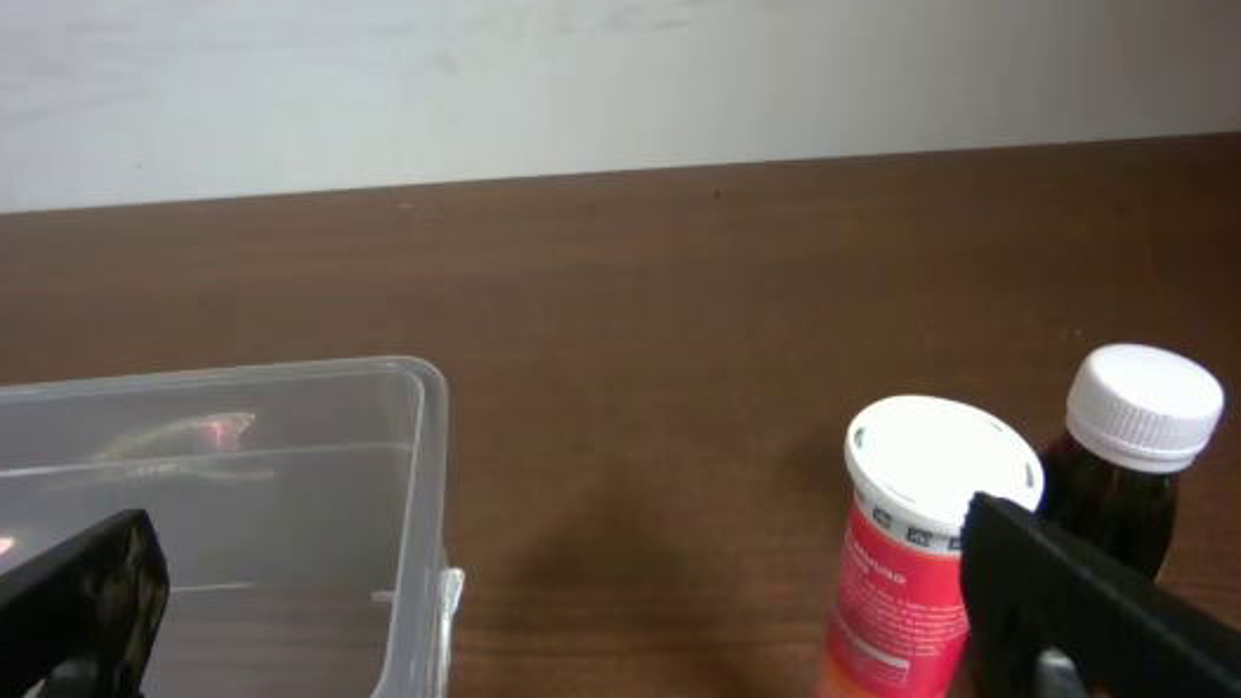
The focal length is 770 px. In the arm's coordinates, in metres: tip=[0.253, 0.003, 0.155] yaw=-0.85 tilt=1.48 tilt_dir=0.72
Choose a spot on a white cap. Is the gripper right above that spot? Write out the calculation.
White cap: pixel (1143, 399)
Going straight down, the gripper lands: below the image
Error right in the image ~ 0.150 m
Error up in the image ~ 0.086 m
Image right, in the arm's axes = (cos(yaw), sin(yaw)) = (cos(-0.85), sin(-0.85)) = (0.660, -0.751)
Image up, in the arm's axes = (-sin(yaw), cos(yaw)) = (0.751, 0.660)
Move = error right * image right + error up * image up = 0.150 * (0.660, -0.751) + 0.086 * (0.751, 0.660) = (0.164, -0.056) m
Target = tip + move = (0.253, 0.003) + (0.164, -0.056) = (0.417, -0.053) m
Length of the move = sqrt(0.164**2 + (-0.056)**2) = 0.173 m
Lined up (within 0.02 m)? 0.173 >= 0.02, so no
